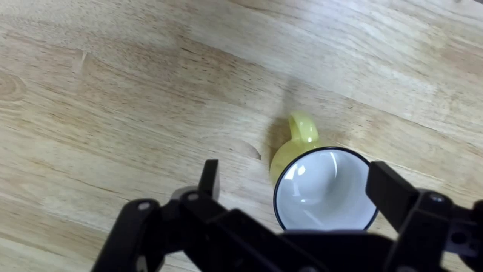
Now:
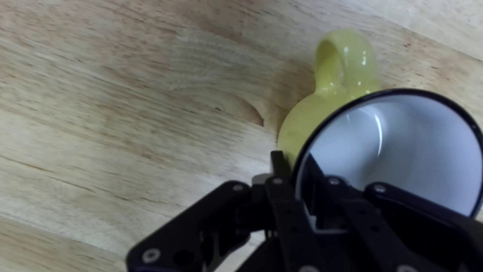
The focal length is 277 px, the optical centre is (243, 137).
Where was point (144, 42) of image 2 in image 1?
[183, 109]
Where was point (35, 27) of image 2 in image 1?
[114, 101]
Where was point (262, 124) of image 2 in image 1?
[260, 158]
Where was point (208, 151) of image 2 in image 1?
[224, 177]
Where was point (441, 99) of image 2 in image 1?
[351, 152]
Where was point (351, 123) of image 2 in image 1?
[315, 161]
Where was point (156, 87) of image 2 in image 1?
[191, 136]
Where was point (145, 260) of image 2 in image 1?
on the gripper
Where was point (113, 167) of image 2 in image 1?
[160, 189]
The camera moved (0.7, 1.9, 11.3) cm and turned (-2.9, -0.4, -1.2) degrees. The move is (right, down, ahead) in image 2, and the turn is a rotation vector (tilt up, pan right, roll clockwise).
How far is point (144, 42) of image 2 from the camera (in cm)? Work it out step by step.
Match in image 1: (183, 109)
Lens distortion: small
With the camera's turn undone = (183, 109) rotated by (2.9, 0.4, 1.2) degrees = (185, 94)
Parallax in y = 94 − 42 = 52 px
Pixels from centre = 94 − 137 = -43 px
Depth = (focal length × move down − pixels from centre × move ahead) ÷ parallax = (277 × 1.9 − (-43) × 11.3) ÷ 52 = (526.3 − (-485.9)) ÷ 52 = 1012.2 ÷ 52 = 19.5 cm
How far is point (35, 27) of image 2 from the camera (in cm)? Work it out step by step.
Match in image 1: (114, 101)
Lens distortion: small
With the camera's turn undone = (114, 101) rotated by (2.9, 0.4, 1.2) degrees = (116, 84)
Parallax in x = 116 − 35 = 81 px
Pixels from centre = 116 − 243 = -127 px
Depth = (focal length × move right − pixels from centre × move ahead) ÷ parallax = (277 × 0.7 − (-127) × 11.3) ÷ 81 = (193.9 − (-1435.1)) ÷ 81 = 1629 ÷ 81 = 20.1 cm
